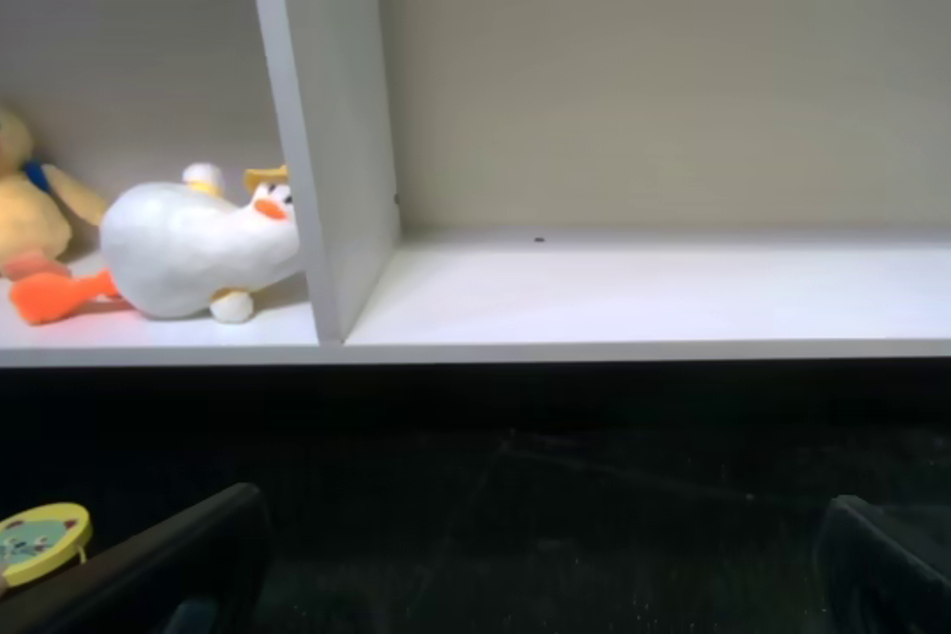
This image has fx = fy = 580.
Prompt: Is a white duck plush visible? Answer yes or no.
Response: yes

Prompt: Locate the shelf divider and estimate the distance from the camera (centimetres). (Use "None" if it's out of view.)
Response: column 328, row 159, 30.5 centimetres

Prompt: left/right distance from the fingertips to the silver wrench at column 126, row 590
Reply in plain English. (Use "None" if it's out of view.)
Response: None

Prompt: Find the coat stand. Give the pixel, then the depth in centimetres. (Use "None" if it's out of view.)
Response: None

